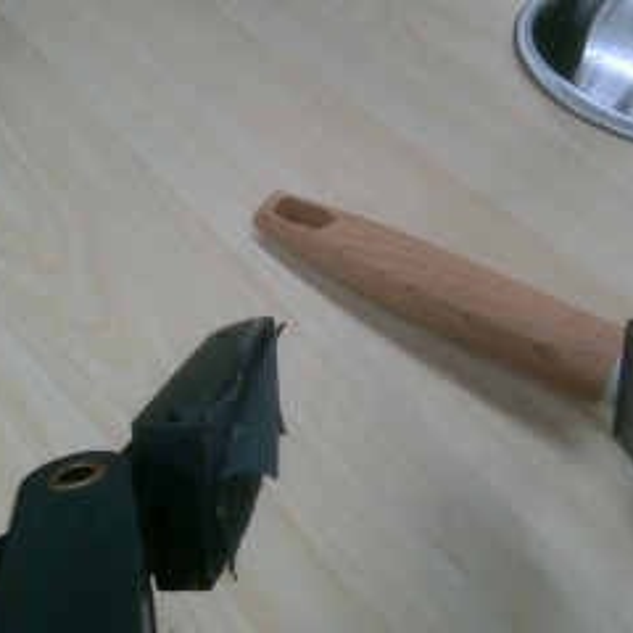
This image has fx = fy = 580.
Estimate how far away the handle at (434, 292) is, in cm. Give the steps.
Real size ~ 2.1 cm
Edge pixels: (421, 323), (450, 255)
Apparent size = sqrt((450 - 421)**2 + (323 - 255)**2) = 74 px
Distance = focal length * real size / apparent size = 580 * 2.1 / 74 = 16.5 cm
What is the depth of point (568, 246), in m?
0.19
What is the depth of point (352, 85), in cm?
24.1
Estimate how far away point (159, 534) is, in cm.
6.7
